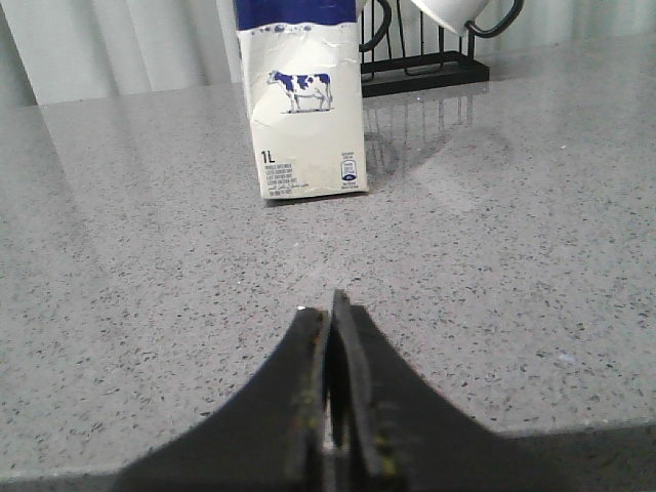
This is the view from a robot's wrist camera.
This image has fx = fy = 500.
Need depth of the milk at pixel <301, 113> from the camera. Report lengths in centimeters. about 31.5 centimeters
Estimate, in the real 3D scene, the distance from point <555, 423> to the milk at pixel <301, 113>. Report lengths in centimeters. about 21.9 centimeters
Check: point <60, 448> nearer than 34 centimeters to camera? yes
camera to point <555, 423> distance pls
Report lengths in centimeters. about 16.8 centimeters
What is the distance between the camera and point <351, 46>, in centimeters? about 29.8 centimeters
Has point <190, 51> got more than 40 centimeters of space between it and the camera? yes
